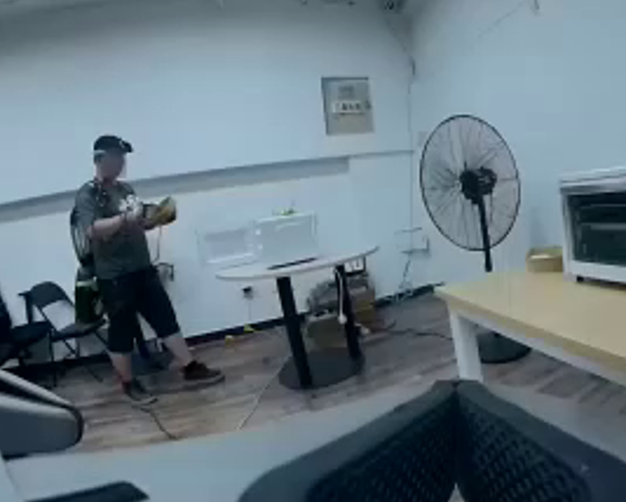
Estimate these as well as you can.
Q1. What's the straight distance from the spot at pixel (477, 226) over to the spot at pixel (310, 357)? Measure in m. Number only.
A1. 1.47

Q2. I'd like to know which is nearer the camera: the spot at pixel (453, 216) or the spot at pixel (434, 235).
A2. spot at pixel (453, 216)

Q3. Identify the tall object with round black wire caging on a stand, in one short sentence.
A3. It is a pedestal fan.

Q4. Can you estimate how far the spot at pixel (434, 235) is from the person near (127, 266)? Measure in m. Number only.
A4. 2.50

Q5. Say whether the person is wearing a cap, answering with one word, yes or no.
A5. Yes

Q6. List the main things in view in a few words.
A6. Person, fan, tables, chairs, white ovens, wall panel

Q7. which of the person near (127, 266) and the spot at pixel (477, 226) does the camera see from farther away
A7. person near (127, 266)

